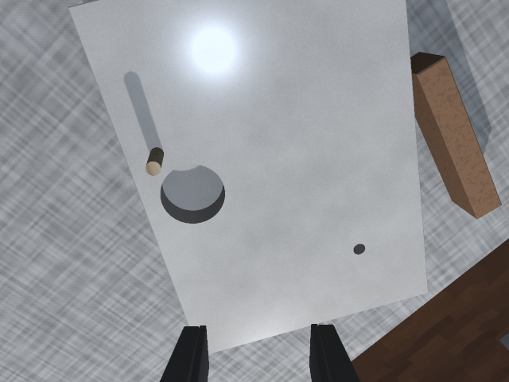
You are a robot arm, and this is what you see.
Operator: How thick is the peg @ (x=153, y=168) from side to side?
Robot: 0.3 inches
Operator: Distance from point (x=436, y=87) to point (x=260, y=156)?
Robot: 4.1 inches
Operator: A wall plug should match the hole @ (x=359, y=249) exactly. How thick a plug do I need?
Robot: 0.3 inches
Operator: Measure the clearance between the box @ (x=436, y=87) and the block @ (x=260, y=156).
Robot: 0.3 inches
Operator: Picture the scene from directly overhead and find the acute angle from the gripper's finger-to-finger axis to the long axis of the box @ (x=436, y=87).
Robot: 60 degrees
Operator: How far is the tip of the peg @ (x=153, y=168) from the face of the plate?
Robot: 0.9 inches
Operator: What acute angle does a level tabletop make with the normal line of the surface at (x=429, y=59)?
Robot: 0 degrees
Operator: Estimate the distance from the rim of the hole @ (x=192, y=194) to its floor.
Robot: 0.7 inches
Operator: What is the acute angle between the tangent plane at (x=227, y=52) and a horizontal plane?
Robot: 0 degrees
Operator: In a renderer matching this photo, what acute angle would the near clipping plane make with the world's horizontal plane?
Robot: 24 degrees
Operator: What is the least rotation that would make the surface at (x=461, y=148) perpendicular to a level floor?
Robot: 90 degrees
